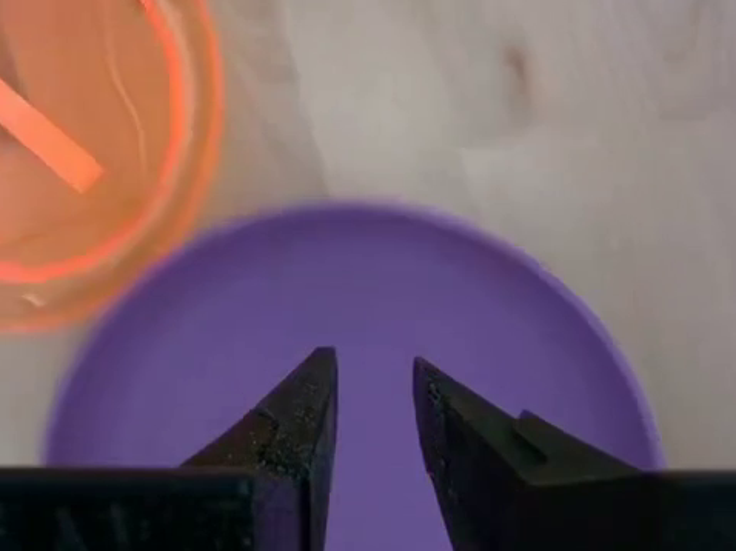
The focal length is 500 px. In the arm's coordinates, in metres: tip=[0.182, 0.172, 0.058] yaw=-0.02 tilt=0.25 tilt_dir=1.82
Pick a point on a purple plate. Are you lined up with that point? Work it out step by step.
Purple plate: at (442, 322)
Spot straight below the gripper: (363, 313)
Offset right in the image ≈ 0.027 m
Offset up in the image ≈ -0.003 m
Image right, in the arm's axes = (cos(yaw), sin(yaw)) = (cos(-0.02), sin(-0.02)) = (1.000, -0.020)
Image up, in the arm's axes = (-sin(yaw), cos(yaw)) = (0.020, 1.000)
Move = offset right * image right + offset up * image up = 0.027 * (1.000, -0.020) + (-0.003) * (0.020, 1.000) = (0.027, -0.004) m
Target = tip + move = (0.182, 0.172) + (0.027, -0.004) = (0.209, 0.168) m
Distance to move = sqrt(0.027^2 + (-0.004)^2) = 0.027 m
Lined up (within 0.02 m)? 0.027 >= 0.02, so no
